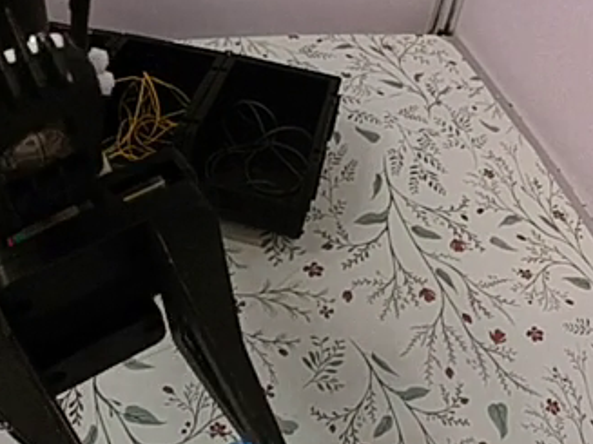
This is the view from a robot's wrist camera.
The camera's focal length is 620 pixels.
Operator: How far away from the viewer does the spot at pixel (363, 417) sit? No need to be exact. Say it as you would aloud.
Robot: Forty-six centimetres
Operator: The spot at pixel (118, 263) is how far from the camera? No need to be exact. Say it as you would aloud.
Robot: Nineteen centimetres
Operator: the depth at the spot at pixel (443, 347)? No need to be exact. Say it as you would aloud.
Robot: Fifty-one centimetres
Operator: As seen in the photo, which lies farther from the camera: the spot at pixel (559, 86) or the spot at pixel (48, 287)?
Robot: The spot at pixel (559, 86)
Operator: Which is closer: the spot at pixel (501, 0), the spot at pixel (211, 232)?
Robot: The spot at pixel (211, 232)
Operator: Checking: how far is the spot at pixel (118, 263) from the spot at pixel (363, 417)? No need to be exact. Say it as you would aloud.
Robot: Thirty-two centimetres
